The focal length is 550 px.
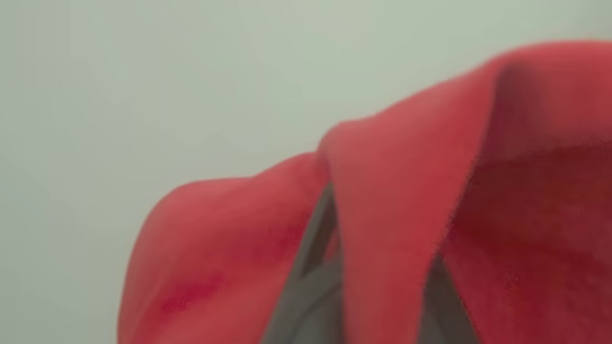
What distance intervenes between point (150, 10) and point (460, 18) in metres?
0.424

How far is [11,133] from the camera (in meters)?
0.498

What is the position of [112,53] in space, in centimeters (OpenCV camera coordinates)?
(-17.4, -10.8, 52.1)

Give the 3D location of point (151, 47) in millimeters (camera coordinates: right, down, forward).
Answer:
(-144, -118, 539)

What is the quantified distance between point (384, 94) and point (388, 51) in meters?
0.057

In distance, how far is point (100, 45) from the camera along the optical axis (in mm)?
514

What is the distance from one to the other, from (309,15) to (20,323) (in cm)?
42.6

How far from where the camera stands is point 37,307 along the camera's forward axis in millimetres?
566

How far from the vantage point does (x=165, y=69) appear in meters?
0.553

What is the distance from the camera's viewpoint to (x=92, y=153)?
21.34 inches

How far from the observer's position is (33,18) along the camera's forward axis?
1.567 feet

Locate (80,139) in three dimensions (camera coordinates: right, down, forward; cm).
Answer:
(-20.4, -3.1, 53.2)

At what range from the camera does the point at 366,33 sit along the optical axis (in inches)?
26.36

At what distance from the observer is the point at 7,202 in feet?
1.692

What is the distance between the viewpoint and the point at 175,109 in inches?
22.54

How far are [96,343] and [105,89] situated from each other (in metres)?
0.273
